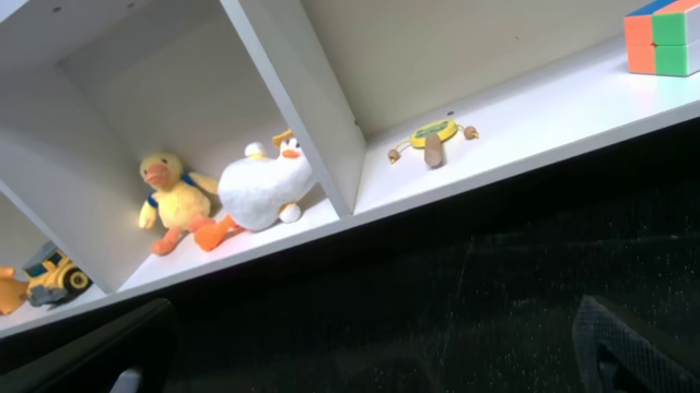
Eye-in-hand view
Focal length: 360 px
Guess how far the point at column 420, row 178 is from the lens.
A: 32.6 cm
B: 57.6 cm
A
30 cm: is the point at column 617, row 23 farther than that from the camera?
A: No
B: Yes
B
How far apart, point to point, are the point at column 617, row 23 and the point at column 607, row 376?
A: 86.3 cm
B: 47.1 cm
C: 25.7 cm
B
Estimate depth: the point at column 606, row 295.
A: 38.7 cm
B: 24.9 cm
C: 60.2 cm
B
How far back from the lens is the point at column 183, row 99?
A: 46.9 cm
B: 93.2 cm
A
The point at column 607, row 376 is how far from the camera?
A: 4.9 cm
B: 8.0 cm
B
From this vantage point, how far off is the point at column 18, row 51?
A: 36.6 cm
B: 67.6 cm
A
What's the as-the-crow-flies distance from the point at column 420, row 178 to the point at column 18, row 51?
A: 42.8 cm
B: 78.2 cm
A
